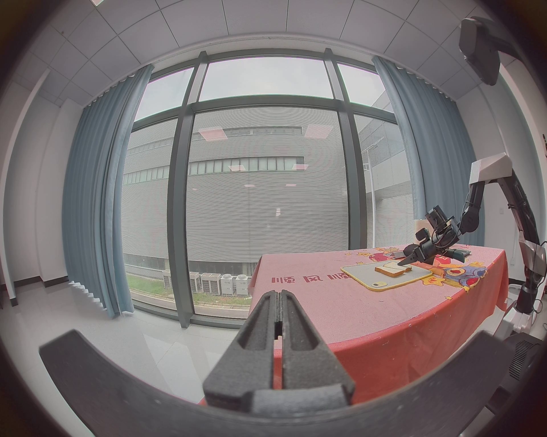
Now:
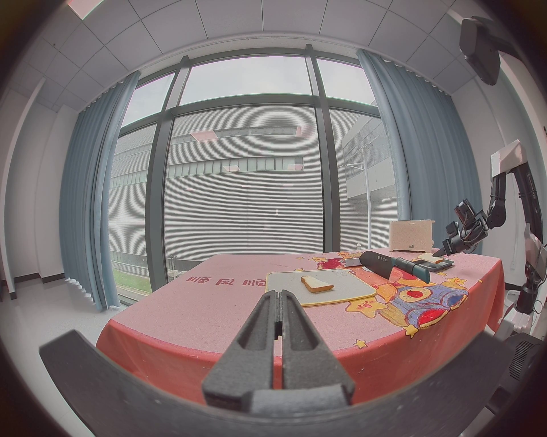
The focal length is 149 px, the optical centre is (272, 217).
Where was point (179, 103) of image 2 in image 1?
[199, 99]
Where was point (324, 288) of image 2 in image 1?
[399, 272]
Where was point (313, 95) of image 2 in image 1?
[336, 99]
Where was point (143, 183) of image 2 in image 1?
[162, 180]
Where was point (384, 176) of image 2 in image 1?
[400, 178]
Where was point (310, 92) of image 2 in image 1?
[331, 96]
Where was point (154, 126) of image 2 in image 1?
[170, 122]
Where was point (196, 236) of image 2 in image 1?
[222, 236]
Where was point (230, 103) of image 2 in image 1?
[256, 102]
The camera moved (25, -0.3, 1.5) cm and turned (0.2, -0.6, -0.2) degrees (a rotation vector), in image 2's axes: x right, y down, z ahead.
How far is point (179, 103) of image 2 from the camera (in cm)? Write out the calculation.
Same point in image 1: (199, 99)
Lens distortion: too large to triangulate
Depth ≈ 117.8 cm
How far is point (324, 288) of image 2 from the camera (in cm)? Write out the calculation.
Same point in image 1: (399, 272)
Lens distortion: too large to triangulate
Depth ≈ 31.7 cm
